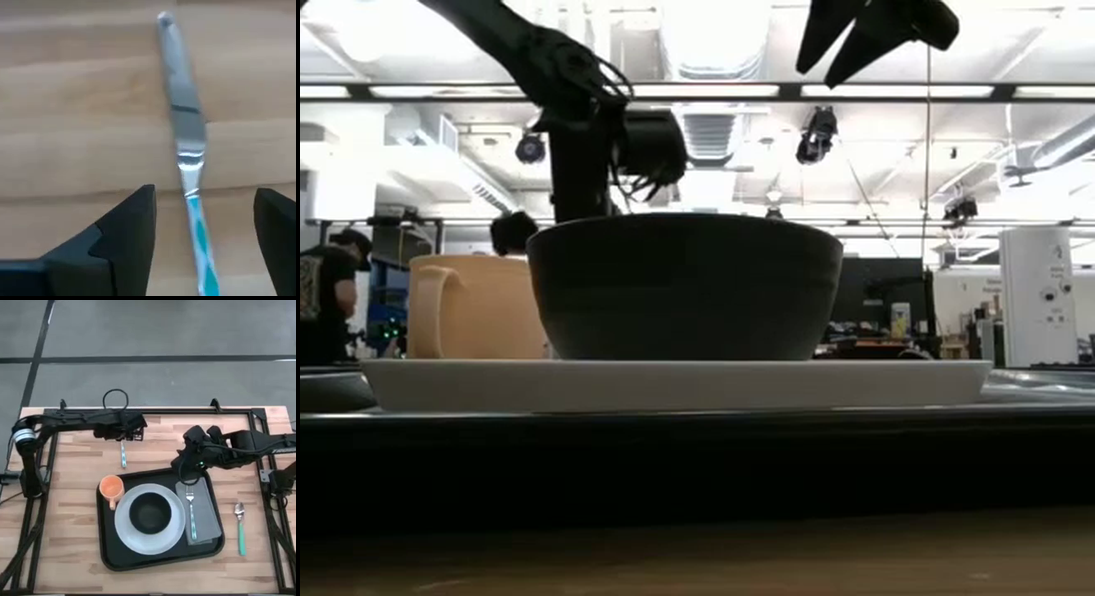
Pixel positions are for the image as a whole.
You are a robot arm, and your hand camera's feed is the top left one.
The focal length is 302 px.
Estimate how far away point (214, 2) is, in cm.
17.9
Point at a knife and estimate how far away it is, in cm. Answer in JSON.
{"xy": [181, 96], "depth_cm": 17.5}
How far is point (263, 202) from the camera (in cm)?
9.5
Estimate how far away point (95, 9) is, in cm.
18.3
